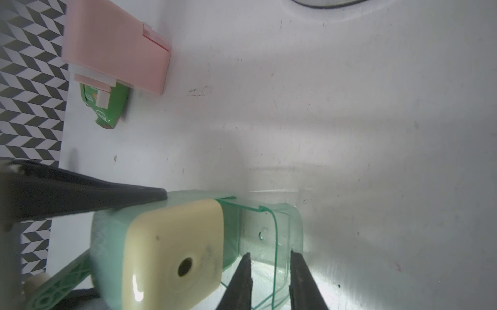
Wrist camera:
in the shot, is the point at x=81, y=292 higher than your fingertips No.
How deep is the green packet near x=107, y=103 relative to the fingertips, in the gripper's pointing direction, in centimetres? Roughly 16.0cm.
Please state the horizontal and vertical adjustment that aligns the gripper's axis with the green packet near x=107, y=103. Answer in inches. The gripper should go 7.6in to the left and 1.9in up.
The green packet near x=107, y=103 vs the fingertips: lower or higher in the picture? In the picture, the green packet near x=107, y=103 appears higher than the fingertips.
